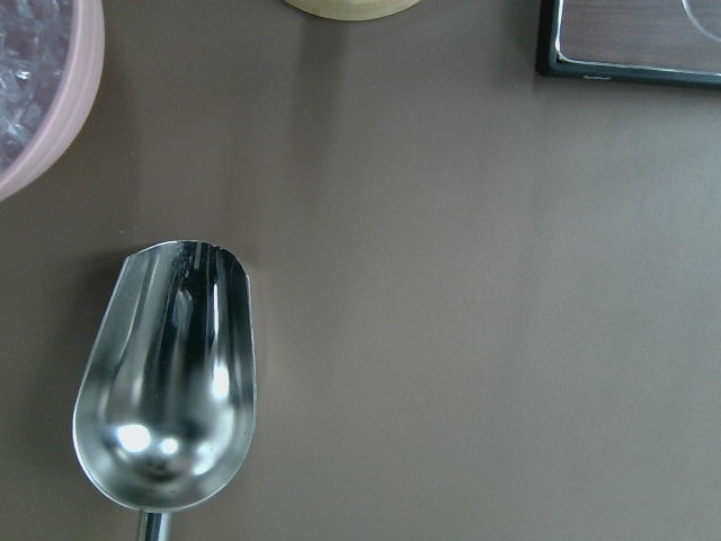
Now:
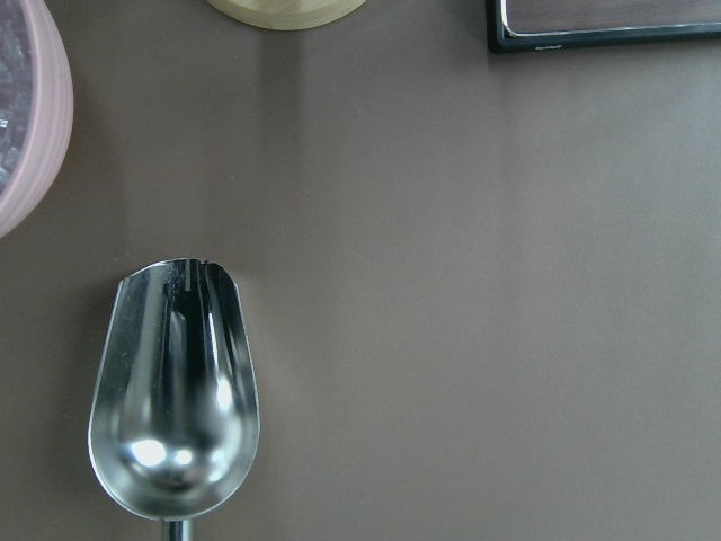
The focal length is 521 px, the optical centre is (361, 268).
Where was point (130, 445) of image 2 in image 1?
[115, 428]
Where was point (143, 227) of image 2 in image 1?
[156, 202]
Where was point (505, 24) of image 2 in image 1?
[557, 47]
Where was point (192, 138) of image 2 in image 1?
[219, 116]
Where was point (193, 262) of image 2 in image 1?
[204, 245]
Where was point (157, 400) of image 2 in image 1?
[148, 384]
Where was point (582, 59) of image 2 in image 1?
[627, 94]
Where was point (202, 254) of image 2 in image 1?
[214, 238]
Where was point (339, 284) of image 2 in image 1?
[351, 288]
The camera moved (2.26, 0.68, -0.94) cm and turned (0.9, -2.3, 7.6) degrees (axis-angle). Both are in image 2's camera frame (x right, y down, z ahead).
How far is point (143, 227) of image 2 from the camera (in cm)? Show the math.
In image 1: (156, 202)
Lens distortion: small
With the camera's turn undone = (156, 202) rotated by (-0.9, 2.3, -7.6) degrees = (174, 237)
Shift in x = 174 - 143 = 31 px
Pixels from centre = 174 - 361 = -187 px
Depth = (focal length * move right - pixels from centre * move ahead) / shift = (521 * 2.26 - (-187) * (-0.94)) / 31 = (1177.46 - 175.78) / 31 = 1001.68 / 31 = 32.3 cm
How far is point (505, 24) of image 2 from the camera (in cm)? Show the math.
In image 1: (557, 47)
Lens distortion: small
With the camera's turn undone = (557, 47) rotated by (-0.9, 2.3, -7.6) degrees = (549, 28)
Shift in x = 549 - 505 = 44 px
Pixels from centre = 549 - 361 = 188 px
Depth = (focal length * move right - pixels from centre * move ahead) / shift = (521 * 2.26 - 188 * (-0.94)) / 44 = (1177.46 - (-176.72)) / 44 = 1354.18 / 44 = 30.8 cm
